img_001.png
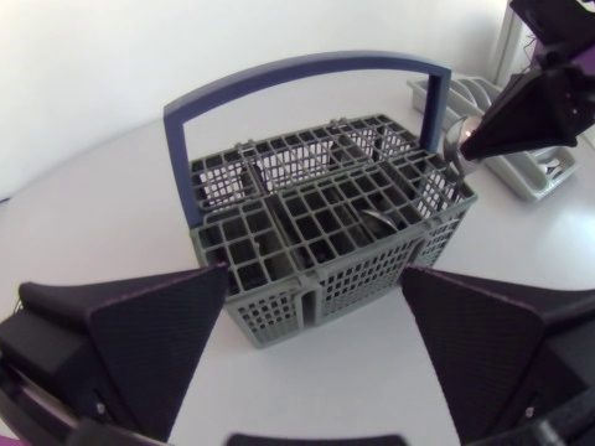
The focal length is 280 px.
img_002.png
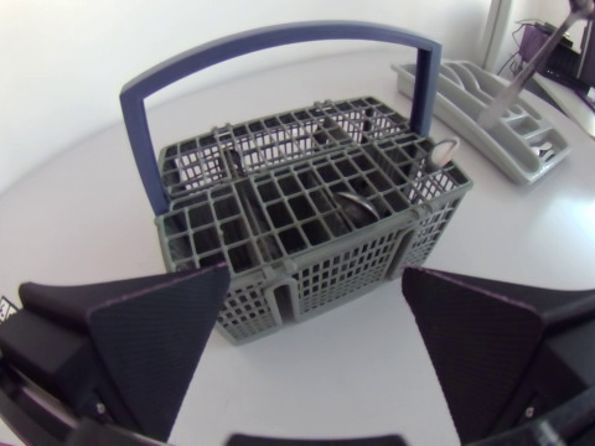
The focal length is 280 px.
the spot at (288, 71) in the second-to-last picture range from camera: 132 millimeters
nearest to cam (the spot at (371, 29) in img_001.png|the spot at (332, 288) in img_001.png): the spot at (332, 288) in img_001.png
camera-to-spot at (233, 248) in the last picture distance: 159 millimeters
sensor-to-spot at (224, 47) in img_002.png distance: 110 millimeters
